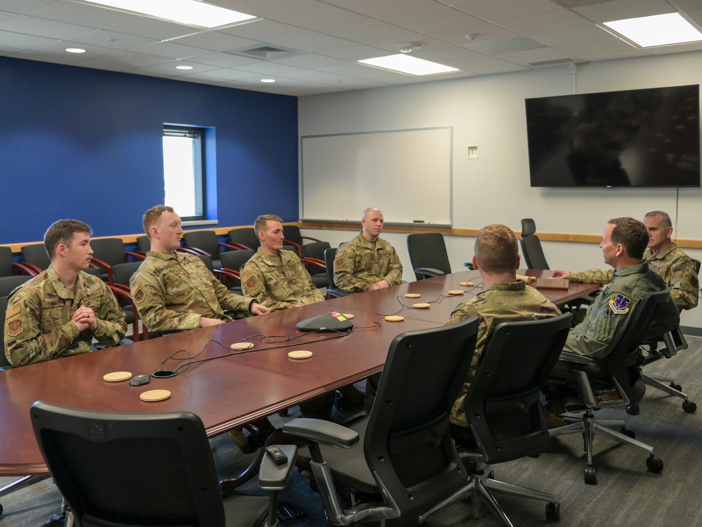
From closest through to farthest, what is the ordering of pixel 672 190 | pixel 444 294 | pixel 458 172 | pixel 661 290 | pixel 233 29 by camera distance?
pixel 661 290
pixel 444 294
pixel 233 29
pixel 672 190
pixel 458 172

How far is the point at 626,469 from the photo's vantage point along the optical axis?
3200mm

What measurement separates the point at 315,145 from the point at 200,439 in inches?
308

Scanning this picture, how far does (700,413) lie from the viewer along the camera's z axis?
3.97 metres

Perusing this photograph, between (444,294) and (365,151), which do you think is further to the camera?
(365,151)

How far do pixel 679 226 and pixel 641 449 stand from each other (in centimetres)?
364

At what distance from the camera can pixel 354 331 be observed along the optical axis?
3.10 m

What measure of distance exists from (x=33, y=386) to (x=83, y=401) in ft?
0.96

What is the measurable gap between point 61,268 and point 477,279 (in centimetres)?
301

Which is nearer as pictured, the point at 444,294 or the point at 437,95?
the point at 444,294

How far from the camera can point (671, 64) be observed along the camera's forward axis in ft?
19.8

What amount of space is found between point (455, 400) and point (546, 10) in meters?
3.46

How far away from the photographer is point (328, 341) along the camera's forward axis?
9.47ft

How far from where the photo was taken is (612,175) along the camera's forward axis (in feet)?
21.0

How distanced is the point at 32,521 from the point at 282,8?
354 cm

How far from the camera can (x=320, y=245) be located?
22.9 feet

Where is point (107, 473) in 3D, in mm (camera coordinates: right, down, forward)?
(-559, 482, 1424)

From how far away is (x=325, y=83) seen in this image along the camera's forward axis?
7798mm

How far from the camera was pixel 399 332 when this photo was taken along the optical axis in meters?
3.00

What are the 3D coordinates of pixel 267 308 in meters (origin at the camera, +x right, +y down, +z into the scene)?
(-0.54, 0.29, 4.06)

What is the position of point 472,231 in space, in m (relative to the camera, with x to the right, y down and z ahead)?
(1.46, -0.39, 7.49)

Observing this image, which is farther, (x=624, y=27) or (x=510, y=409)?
(x=624, y=27)

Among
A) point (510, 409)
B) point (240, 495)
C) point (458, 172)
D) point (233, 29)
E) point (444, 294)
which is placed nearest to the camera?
point (240, 495)
